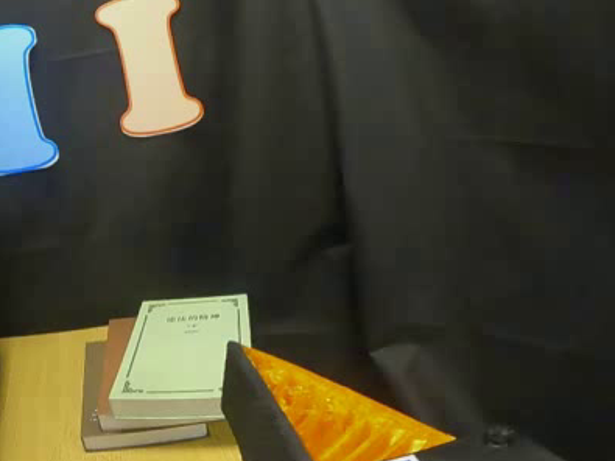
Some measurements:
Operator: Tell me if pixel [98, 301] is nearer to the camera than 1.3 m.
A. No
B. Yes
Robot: B. Yes
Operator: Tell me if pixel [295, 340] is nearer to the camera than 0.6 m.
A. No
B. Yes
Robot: A. No
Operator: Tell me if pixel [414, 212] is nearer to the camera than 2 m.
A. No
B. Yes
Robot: B. Yes
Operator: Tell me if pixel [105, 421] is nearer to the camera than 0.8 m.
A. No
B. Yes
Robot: B. Yes
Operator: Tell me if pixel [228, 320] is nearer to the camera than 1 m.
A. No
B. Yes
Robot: B. Yes
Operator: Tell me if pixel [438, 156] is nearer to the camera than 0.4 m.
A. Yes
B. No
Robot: B. No
